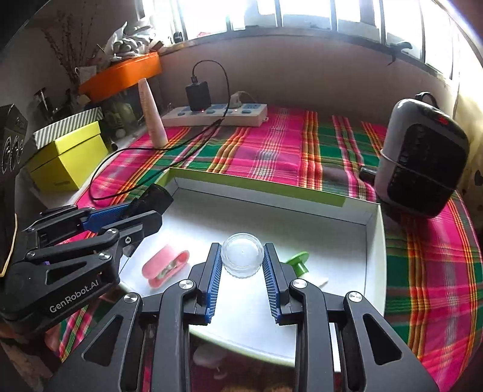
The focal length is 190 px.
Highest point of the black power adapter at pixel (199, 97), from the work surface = 3.6 inches.
